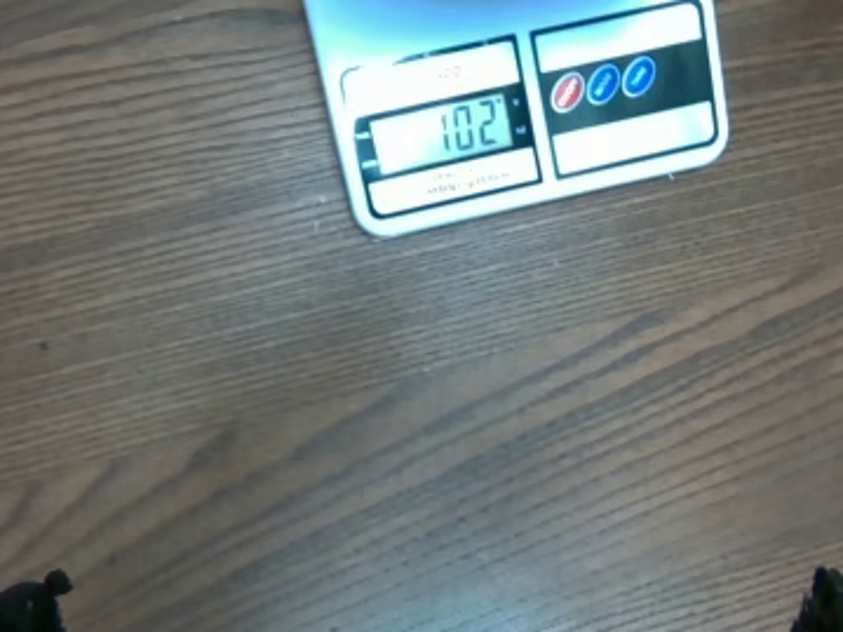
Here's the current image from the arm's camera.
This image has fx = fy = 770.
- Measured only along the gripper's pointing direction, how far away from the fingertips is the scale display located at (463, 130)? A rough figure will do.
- Close to 23 cm.
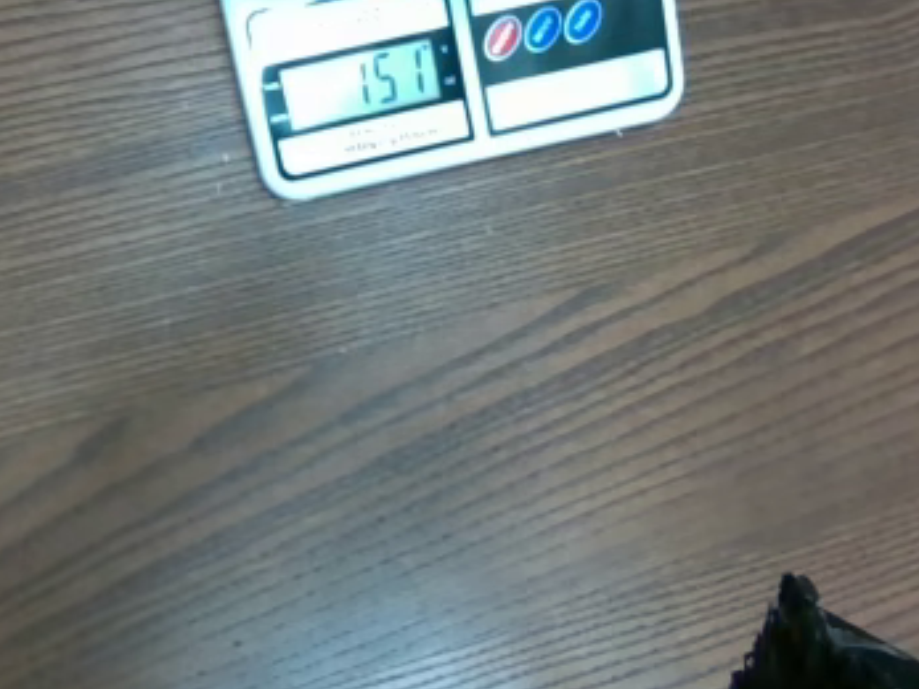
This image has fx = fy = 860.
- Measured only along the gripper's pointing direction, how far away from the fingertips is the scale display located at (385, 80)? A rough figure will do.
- Close to 23 cm.
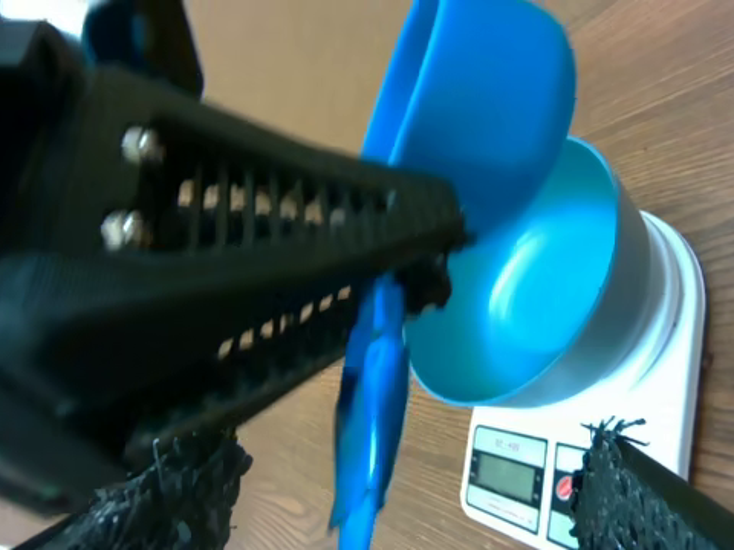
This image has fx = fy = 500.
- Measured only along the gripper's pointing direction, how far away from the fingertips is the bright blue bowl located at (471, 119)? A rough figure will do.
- Close to 5 cm.
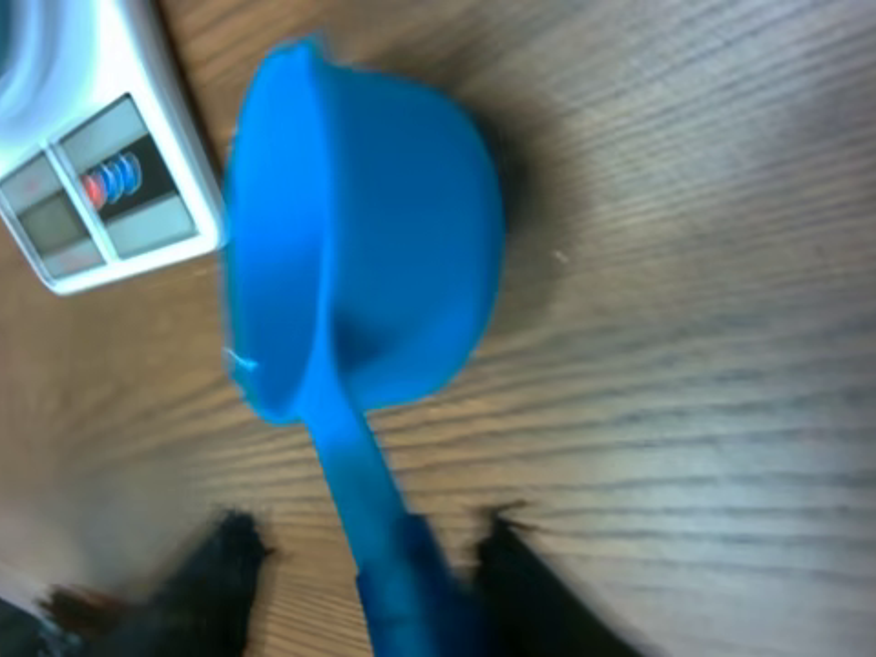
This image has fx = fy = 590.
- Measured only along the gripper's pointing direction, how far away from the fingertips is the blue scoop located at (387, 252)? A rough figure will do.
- Close to 4 cm.
